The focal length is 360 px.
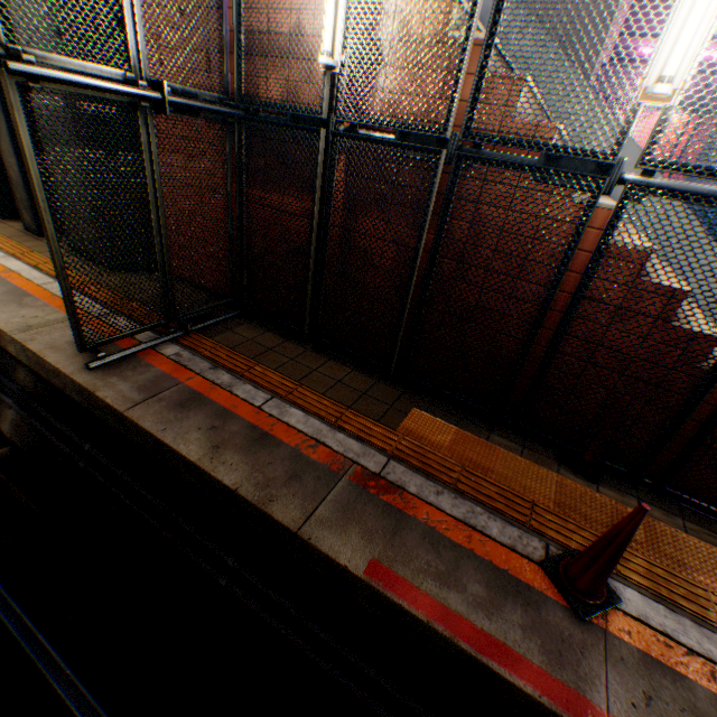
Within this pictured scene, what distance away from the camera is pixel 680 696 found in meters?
2.06

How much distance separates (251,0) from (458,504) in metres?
5.00

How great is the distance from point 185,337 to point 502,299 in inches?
146

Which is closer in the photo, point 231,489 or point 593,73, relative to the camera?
point 231,489

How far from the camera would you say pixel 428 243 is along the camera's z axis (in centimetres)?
373

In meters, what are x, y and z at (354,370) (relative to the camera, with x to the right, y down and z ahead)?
(-0.05, 0.15, 4.46)

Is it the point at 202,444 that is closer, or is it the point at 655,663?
the point at 655,663

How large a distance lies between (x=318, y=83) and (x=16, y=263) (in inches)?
217

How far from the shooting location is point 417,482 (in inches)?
122

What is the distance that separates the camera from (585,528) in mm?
2922

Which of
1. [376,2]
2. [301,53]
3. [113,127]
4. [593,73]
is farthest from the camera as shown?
[593,73]

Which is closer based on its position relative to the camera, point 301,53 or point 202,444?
point 202,444

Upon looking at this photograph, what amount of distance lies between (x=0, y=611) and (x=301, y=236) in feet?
13.4

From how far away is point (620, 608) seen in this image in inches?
95.5

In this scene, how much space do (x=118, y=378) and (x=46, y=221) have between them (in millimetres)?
1517

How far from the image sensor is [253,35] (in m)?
3.82

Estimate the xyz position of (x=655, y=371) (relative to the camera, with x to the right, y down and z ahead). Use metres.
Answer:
(2.43, 0.11, 2.93)

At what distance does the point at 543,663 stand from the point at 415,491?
1284 mm

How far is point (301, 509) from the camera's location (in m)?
2.71

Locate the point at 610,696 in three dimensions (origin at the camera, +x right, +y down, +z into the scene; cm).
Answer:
(141, 189, 201)

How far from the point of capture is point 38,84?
2600mm

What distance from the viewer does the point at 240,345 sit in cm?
454

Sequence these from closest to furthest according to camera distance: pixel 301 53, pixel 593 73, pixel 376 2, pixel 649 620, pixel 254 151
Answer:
pixel 649 620
pixel 376 2
pixel 301 53
pixel 254 151
pixel 593 73
